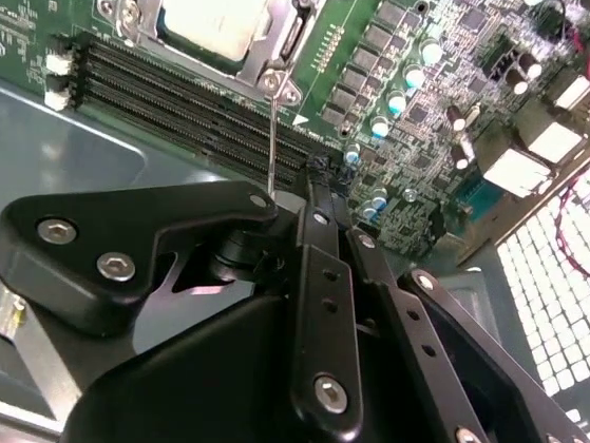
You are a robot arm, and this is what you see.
Estimate the distance between the camera and the silvery cpu cover @ (292, 29).
0.18m
Work out how far the surface at (520, 335) is from the camera's viewpoint.
0.17m
How far back from the lens is the surface at (543, 98)?
0.18m
How distant is the silvery cpu cover @ (292, 29) from the surface at (520, 335)?
0.16m
What depth would a depth sensor at the camera report for the surface at (93, 97)?
0.22m
What's the distance from my viewpoint to the surface at (507, 309)?
0.18m
